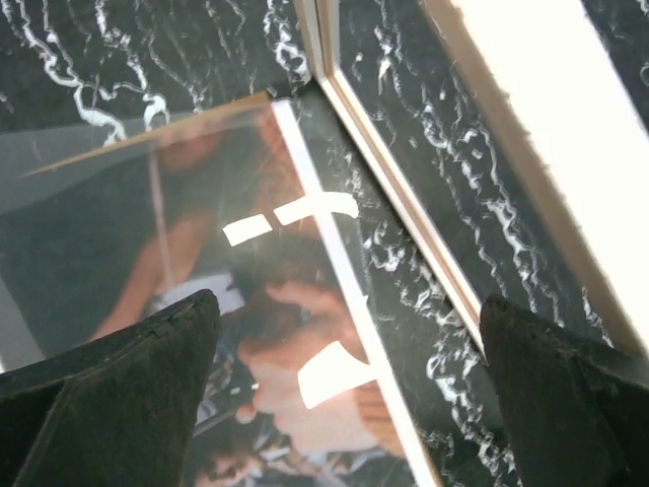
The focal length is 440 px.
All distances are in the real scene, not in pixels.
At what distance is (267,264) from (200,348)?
0.830 ft

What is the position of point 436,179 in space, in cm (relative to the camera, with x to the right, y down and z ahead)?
(11.0, -6.3, 42.5)

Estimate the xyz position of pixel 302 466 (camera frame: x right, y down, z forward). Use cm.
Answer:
(-1.9, 19.5, 38.3)

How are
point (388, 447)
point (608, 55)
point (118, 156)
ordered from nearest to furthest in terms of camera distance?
1. point (118, 156)
2. point (388, 447)
3. point (608, 55)

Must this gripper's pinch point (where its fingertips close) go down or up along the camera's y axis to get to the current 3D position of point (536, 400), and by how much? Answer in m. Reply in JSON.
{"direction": "down", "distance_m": 0.018}

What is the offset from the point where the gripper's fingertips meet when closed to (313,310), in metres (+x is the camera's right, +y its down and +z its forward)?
(-0.017, 0.041, 0.243)

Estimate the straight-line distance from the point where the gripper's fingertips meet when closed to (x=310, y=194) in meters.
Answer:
0.26

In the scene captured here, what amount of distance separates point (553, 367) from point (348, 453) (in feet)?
1.12

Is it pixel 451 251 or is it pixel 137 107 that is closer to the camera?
pixel 137 107

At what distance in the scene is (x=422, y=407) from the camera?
0.41m

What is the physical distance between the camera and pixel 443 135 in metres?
0.43

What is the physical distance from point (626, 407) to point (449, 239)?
367 millimetres

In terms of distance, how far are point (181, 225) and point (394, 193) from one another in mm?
194

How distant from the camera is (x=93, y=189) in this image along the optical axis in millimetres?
363

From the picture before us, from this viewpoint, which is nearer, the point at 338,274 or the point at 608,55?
the point at 338,274

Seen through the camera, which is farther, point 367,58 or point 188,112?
point 367,58

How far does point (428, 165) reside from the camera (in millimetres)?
424

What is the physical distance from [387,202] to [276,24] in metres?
0.19

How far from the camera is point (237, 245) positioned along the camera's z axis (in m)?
0.38

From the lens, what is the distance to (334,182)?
405 millimetres

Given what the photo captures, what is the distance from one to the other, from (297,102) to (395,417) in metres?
0.30

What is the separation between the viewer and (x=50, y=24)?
367 millimetres

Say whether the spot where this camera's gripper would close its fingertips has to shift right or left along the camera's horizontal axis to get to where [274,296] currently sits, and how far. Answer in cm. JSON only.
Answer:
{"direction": "left", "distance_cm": 5.1}

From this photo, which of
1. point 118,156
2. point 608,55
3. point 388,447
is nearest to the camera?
point 118,156

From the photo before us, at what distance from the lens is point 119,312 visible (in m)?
0.36

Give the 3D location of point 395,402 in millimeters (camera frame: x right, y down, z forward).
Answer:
(66, 147, 400)

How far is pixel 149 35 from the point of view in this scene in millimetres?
381
